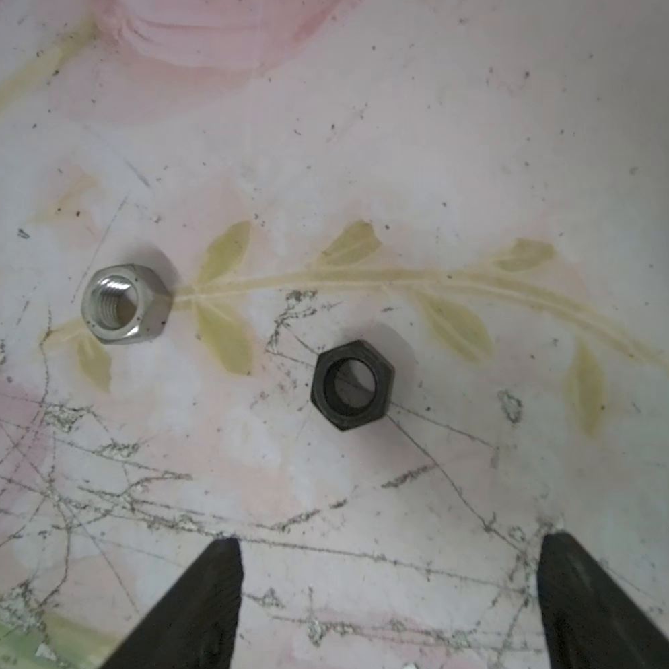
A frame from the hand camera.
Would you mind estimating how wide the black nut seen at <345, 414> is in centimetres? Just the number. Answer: 2.6
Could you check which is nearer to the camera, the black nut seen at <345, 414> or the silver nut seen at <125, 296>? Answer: black nut
